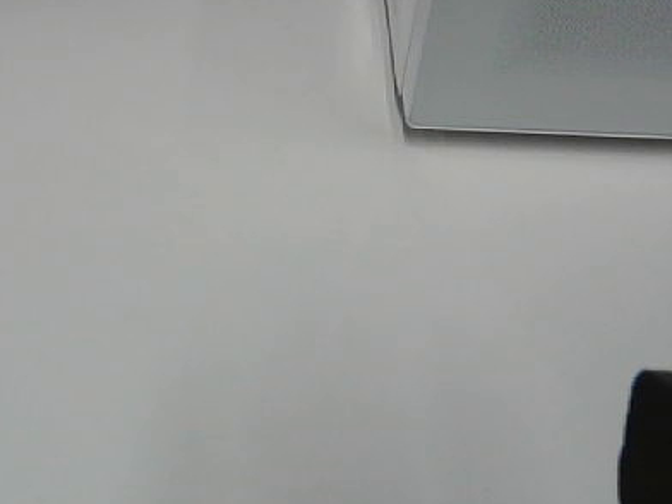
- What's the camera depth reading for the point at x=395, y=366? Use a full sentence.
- Looking through the camera, the point at x=395, y=366 is about 16.6 in away.
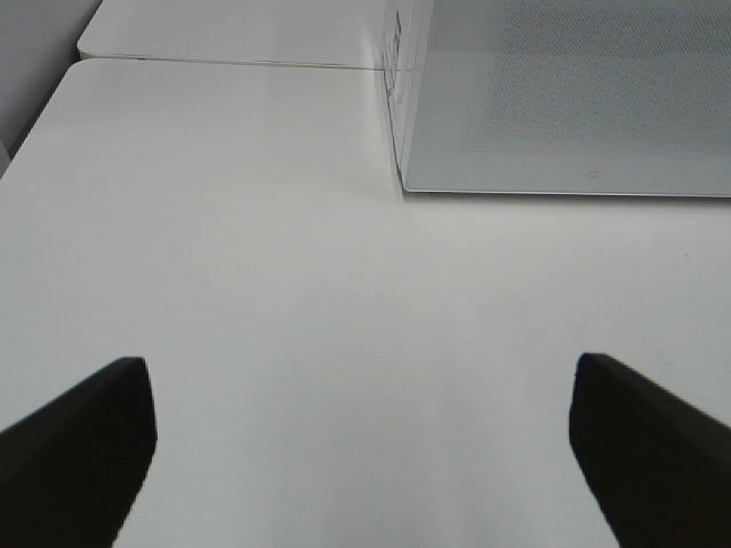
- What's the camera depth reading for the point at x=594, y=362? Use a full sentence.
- Looking through the camera, the point at x=594, y=362 is about 4.5 in away.
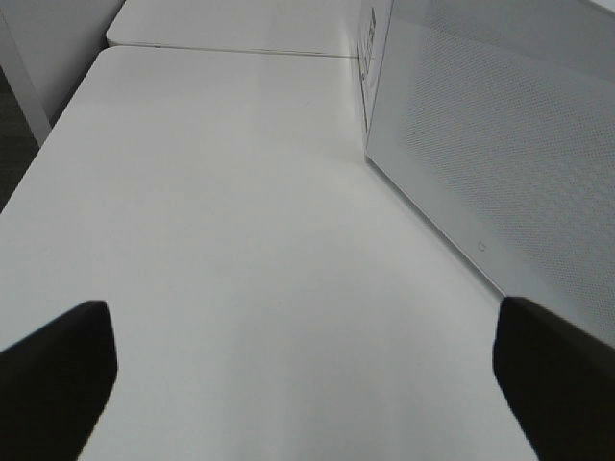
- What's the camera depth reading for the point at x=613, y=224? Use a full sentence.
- Looking through the camera, the point at x=613, y=224 is about 11.4 in away.
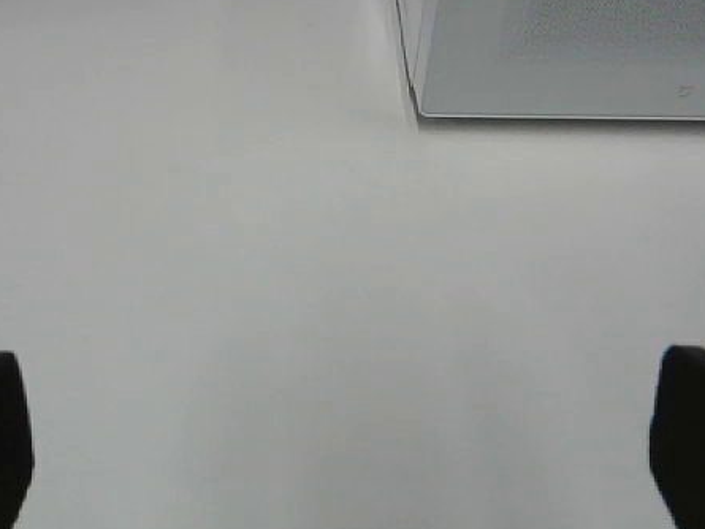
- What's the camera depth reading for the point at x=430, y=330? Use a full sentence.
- Looking through the camera, the point at x=430, y=330 is about 16.7 in away.
